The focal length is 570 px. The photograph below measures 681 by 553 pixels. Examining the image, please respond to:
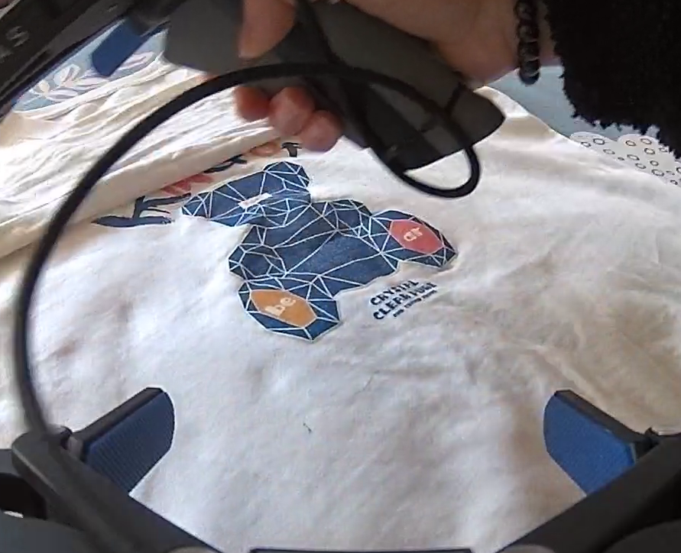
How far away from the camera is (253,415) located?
0.181m

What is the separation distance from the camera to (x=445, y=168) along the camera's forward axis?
0.308m

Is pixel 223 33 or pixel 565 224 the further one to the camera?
pixel 565 224

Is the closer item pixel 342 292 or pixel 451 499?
pixel 451 499

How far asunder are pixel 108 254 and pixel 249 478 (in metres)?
0.130

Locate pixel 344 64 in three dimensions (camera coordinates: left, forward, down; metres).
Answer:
(-0.001, 0.173, -0.067)

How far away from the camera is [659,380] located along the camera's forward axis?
0.197 m

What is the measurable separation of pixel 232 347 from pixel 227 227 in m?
0.075

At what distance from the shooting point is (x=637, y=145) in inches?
14.42

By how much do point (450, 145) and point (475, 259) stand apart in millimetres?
75

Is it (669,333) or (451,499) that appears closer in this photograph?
(451,499)

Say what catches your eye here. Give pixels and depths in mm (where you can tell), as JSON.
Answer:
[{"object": "cable", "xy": [52, 231]}, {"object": "white shirt", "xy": [444, 357], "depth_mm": 202}]

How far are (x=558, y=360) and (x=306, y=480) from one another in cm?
10.4

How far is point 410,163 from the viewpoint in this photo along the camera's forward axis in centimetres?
19.8

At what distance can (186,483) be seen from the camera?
0.527ft

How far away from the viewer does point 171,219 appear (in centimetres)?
26.6

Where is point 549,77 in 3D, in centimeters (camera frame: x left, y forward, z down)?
(-18.2, 45.3, -17.4)

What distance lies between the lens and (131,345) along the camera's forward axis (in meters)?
0.202
